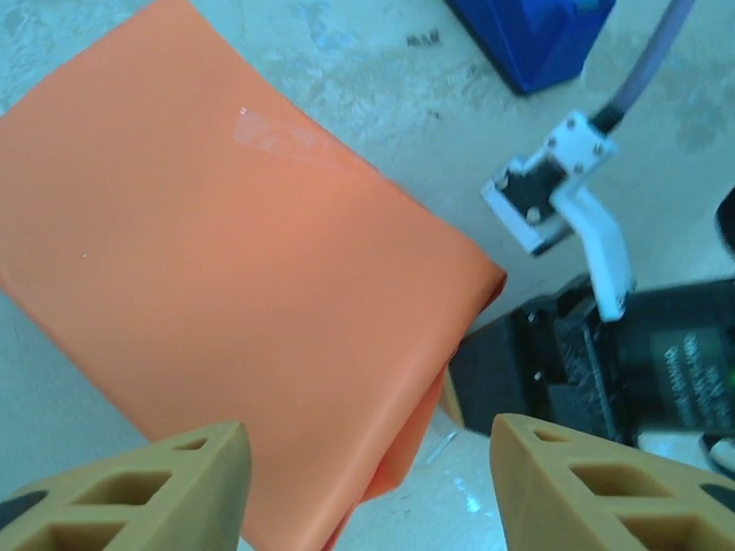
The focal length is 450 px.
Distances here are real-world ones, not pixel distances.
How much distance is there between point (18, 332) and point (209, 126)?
0.506ft

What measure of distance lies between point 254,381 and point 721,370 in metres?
0.162

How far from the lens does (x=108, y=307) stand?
17.4cm

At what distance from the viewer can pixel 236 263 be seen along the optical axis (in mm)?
187

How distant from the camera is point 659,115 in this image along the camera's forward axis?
0.350m

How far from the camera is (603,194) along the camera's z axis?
12.42 inches

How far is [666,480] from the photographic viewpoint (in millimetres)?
64

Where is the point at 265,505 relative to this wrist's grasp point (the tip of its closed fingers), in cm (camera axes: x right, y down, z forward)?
(-3.6, 4.9, 6.6)

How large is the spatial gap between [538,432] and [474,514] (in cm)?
18.2

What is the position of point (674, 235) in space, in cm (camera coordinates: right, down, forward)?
(21.8, -2.6, 31.0)

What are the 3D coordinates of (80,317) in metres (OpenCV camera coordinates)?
(-0.109, 0.017, 0.171)

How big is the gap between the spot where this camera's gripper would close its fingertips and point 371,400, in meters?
0.083

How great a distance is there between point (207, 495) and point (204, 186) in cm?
14.9

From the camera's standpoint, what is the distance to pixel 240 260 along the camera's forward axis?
0.188 m

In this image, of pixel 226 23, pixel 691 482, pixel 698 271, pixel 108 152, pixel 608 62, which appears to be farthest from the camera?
pixel 608 62

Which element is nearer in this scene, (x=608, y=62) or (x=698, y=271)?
(x=698, y=271)

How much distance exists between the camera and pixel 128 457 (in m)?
0.074

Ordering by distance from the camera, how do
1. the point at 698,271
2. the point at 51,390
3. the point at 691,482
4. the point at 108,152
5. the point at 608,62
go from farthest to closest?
the point at 608,62 > the point at 698,271 > the point at 51,390 > the point at 108,152 > the point at 691,482

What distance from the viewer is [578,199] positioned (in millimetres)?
178

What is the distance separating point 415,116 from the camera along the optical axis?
0.321 metres

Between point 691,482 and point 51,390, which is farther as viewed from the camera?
point 51,390

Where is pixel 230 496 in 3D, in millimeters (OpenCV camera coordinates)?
(-25, 42, 83)

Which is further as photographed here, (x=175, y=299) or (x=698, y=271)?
(x=698, y=271)

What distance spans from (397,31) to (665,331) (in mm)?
296

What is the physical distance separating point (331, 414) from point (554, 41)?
0.924 feet

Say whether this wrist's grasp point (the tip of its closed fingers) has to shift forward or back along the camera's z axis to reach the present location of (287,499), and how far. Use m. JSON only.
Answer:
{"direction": "forward", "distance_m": 0.067}

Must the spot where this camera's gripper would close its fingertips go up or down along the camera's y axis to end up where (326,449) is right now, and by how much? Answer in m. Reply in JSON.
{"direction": "down", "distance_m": 0.032}
